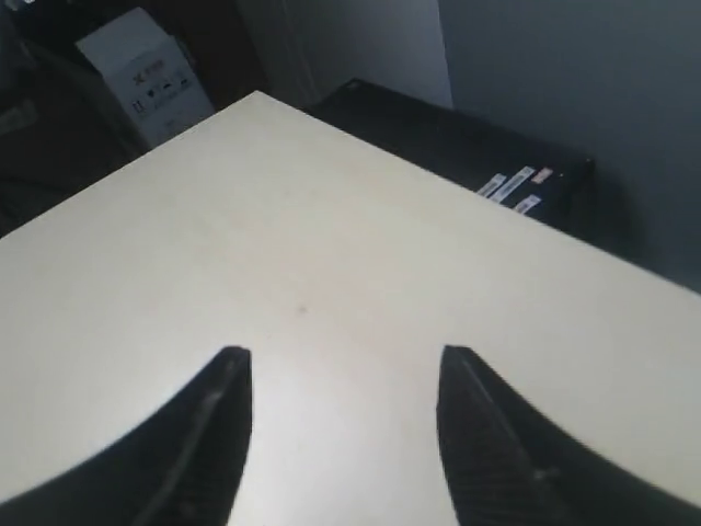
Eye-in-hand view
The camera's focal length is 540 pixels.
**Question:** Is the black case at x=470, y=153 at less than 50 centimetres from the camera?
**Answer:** No.

